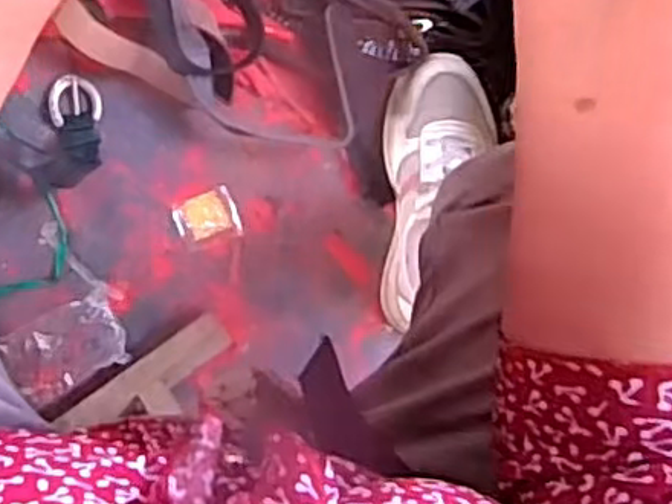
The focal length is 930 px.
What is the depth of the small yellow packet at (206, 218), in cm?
82.6
